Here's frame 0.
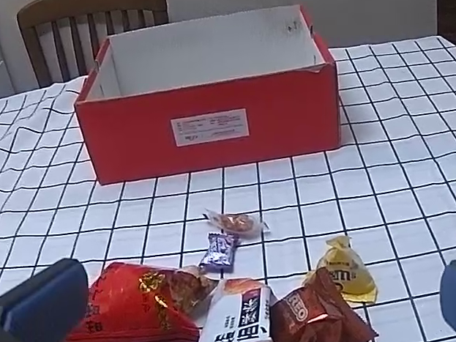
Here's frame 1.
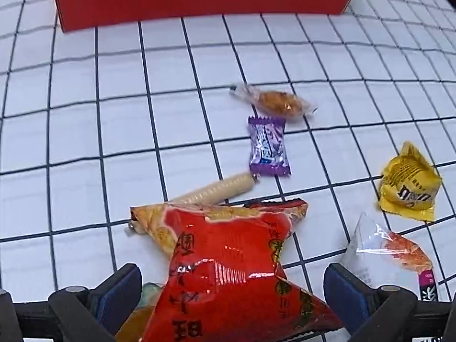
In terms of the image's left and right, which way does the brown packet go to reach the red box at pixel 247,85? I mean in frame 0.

Left.

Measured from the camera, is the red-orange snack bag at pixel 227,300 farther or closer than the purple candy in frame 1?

Closer.

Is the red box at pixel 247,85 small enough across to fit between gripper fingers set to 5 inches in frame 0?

No.

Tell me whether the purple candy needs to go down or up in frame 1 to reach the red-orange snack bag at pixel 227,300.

Down.

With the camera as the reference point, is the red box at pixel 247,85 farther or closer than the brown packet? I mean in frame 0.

Farther.

